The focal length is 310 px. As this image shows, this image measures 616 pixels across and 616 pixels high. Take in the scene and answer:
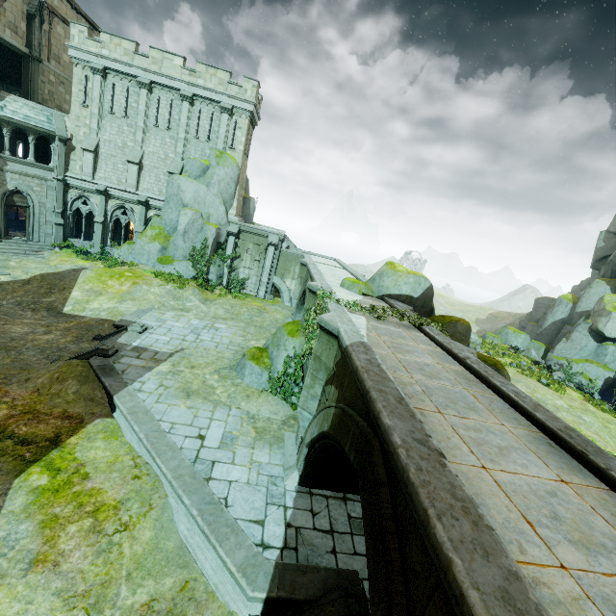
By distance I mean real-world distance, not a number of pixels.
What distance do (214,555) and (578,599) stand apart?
7337mm

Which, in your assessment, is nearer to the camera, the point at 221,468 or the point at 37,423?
the point at 221,468

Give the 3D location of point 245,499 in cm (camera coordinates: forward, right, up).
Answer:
(839, -169, -520)

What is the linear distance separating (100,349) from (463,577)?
48.0ft

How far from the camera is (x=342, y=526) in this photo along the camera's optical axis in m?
8.34

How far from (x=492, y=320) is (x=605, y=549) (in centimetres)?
7632

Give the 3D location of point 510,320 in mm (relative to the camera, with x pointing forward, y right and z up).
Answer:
(67875, 44649, -2651)

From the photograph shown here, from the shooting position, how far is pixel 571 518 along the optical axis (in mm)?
3791

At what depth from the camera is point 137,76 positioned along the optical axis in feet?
77.5

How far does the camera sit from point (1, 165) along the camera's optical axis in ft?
73.4

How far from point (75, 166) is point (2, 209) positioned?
239 inches

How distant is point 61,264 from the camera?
22719mm

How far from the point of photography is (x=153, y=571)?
715 centimetres

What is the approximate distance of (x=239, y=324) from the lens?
20.9 meters

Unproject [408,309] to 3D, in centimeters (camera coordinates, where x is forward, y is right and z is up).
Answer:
(1372, 448, -6)

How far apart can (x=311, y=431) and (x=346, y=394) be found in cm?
256

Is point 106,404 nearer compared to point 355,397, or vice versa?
point 355,397

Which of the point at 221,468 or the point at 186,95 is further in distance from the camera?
the point at 186,95

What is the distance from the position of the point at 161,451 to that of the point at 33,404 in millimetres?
5643

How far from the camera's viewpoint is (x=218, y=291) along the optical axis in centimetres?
2634

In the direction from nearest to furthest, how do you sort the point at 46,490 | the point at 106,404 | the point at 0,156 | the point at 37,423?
the point at 46,490 → the point at 37,423 → the point at 106,404 → the point at 0,156

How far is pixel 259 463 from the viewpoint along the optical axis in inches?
382

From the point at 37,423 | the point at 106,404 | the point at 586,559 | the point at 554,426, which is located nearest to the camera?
the point at 586,559
